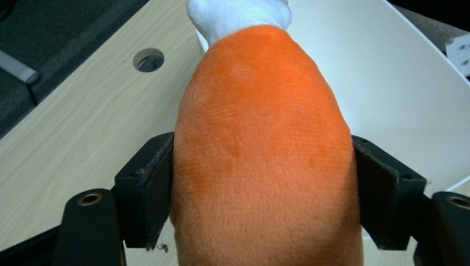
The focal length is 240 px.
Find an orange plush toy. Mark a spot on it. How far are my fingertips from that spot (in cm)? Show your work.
Where the fingertips would meet: at (255, 149), depth: about 11.4 cm
Orange plush toy: at (265, 203), depth: about 6.4 cm
Forward = object depth - fingertip depth = 6.4 - 11.4 = -5.0 cm
Right of the fingertips: about -0.1 cm
Down from the fingertips: about 1.1 cm
Total distance = sqrt(forward^2 + right^2 + down^2) = sqrt((-5.0)^2 + (-0.1)^2 + 1.1^2) = 5.1 cm
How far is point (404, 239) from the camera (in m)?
0.07
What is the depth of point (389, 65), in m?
0.26
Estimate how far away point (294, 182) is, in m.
0.07
